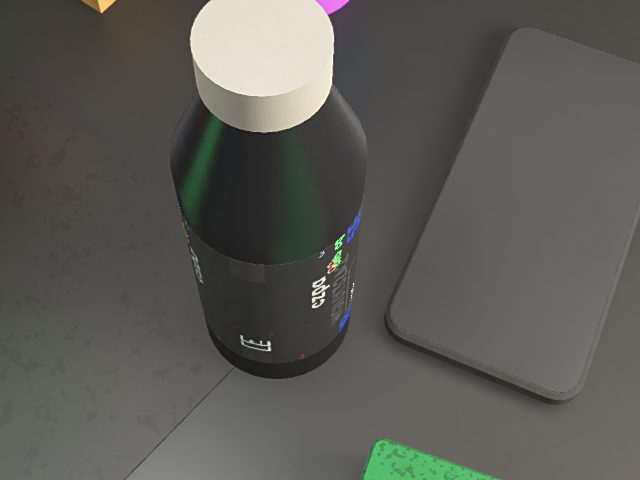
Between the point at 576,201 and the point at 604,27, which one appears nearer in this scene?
the point at 576,201

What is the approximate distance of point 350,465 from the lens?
1.012 ft

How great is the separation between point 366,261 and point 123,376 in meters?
0.091

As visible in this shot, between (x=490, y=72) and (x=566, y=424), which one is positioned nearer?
(x=566, y=424)

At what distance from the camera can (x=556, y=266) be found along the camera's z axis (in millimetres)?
333

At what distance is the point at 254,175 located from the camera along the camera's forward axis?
0.720 ft

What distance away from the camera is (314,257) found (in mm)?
247

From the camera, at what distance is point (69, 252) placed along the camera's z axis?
1.116ft

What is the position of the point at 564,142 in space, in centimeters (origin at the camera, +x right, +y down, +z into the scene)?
(8.9, -3.6, 35.6)

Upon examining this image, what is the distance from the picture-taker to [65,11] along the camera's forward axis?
1.282 ft

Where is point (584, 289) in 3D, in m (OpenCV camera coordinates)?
(0.089, 0.017, 0.329)

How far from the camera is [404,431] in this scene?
12.35 inches

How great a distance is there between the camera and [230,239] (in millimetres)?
235

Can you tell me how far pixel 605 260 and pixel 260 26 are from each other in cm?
17.7

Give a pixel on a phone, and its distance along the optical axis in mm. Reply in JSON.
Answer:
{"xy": [529, 221], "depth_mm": 340}

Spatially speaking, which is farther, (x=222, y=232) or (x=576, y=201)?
(x=576, y=201)

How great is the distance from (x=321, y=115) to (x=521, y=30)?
0.616 ft

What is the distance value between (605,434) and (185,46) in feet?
0.696
